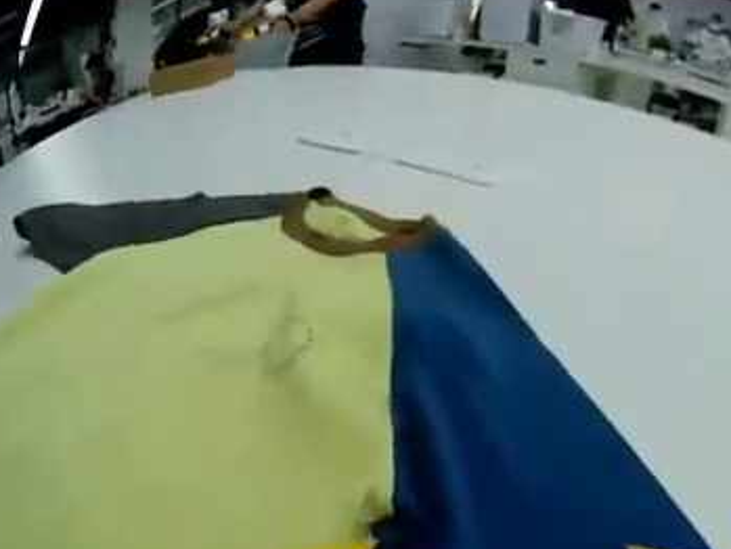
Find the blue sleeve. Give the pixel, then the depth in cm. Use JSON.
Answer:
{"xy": [535, 497], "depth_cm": 14.1}

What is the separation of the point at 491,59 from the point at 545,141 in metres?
2.944

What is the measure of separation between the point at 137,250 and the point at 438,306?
0.269 m

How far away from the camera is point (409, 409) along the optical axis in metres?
0.181

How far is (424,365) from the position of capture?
20.3 centimetres

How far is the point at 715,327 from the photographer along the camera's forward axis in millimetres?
211

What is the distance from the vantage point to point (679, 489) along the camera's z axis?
132 millimetres

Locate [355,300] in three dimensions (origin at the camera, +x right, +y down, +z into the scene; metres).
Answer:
(-0.006, 0.015, 0.250)

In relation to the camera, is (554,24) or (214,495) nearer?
(214,495)

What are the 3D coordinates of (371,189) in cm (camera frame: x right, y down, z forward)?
(0.4, -7.7, 40.4)

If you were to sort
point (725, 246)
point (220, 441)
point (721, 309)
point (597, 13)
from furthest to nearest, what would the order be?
point (597, 13)
point (725, 246)
point (721, 309)
point (220, 441)

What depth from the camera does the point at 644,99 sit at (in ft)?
11.995

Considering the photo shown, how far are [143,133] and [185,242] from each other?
648 millimetres

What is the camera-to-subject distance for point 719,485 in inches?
5.04

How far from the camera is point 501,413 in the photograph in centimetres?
17.7

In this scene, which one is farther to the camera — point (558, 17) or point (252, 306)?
point (558, 17)

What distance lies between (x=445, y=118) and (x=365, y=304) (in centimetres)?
45.6

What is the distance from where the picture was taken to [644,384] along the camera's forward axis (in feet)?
0.601
